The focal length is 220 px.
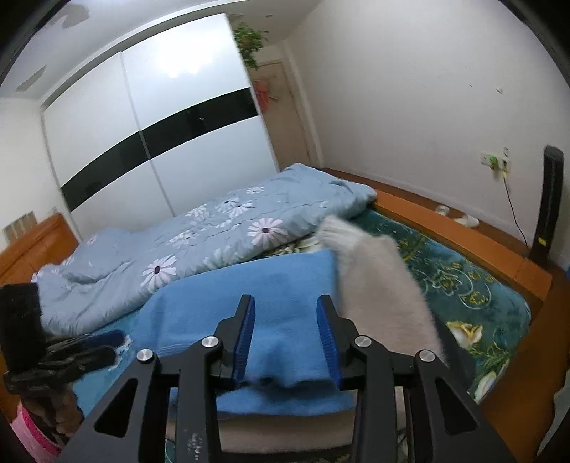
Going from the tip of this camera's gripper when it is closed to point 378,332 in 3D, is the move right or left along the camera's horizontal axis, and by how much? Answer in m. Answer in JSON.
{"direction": "right", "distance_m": 0.064}

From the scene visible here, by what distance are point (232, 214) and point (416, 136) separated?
1636 mm

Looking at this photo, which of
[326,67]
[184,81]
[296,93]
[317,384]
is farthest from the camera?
[296,93]

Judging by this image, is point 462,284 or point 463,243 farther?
point 463,243

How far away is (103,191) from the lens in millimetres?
1449

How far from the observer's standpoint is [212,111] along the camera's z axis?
5.083 ft

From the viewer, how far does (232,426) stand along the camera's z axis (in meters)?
0.127

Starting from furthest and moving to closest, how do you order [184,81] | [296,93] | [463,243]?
[296,93], [184,81], [463,243]

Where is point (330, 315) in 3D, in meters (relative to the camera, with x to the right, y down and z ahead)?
(0.022, 0.033, 0.099)

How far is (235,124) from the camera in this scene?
1.663m

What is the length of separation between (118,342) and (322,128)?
3.340m

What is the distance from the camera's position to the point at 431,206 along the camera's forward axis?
5.201ft

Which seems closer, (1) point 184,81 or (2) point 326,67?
(1) point 184,81

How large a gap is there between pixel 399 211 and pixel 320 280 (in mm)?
666

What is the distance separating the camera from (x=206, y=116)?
1.554m

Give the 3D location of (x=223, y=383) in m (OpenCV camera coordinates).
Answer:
(-0.022, 0.051, 0.067)

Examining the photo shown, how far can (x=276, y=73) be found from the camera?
8.804 feet

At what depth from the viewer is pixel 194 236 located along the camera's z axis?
916 millimetres

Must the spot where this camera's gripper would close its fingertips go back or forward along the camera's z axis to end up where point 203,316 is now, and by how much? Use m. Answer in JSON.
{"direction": "forward", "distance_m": 0.043}

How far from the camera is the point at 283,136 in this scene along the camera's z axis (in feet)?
10.502

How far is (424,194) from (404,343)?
2.058 metres

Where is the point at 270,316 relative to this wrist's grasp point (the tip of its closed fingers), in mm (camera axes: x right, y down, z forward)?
(-10, 14, 21)

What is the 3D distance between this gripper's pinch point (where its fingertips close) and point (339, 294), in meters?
0.063

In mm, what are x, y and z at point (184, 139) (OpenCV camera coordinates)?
(-852, -897, 1570)

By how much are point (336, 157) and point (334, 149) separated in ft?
0.427

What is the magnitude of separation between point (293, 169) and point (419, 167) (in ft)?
3.772

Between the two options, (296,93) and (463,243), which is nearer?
(463,243)
